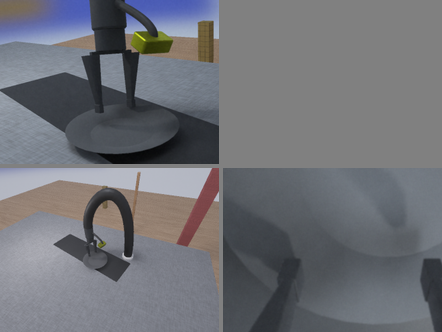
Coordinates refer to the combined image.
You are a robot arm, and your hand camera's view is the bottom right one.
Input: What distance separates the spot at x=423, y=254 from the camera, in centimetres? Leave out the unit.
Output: 16.5
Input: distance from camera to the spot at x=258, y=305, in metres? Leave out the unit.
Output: 0.184
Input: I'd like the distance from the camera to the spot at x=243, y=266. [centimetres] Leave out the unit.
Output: 16.9
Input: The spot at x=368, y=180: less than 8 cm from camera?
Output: No
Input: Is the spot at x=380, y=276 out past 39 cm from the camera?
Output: No
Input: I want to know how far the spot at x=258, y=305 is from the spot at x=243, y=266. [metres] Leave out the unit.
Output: 0.030
